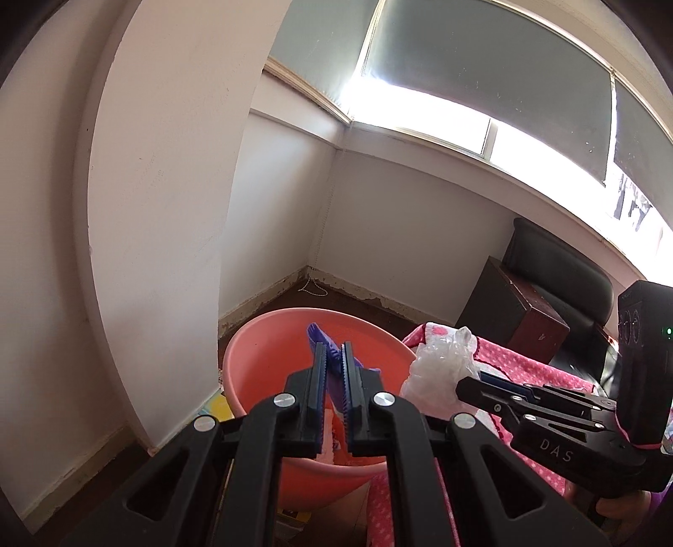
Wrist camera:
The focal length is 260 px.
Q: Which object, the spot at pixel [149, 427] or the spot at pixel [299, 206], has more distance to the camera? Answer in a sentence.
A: The spot at pixel [299, 206] is the more distant one.
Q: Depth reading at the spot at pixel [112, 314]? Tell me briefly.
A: Looks like 266 millimetres.
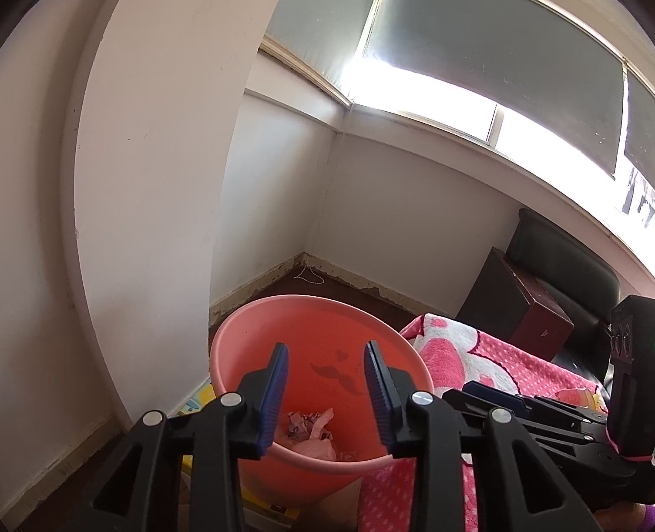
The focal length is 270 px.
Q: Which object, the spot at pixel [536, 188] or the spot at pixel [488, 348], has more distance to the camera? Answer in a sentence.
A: The spot at pixel [536, 188] is the more distant one.
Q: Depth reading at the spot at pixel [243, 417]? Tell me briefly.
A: Looks like 73 millimetres.
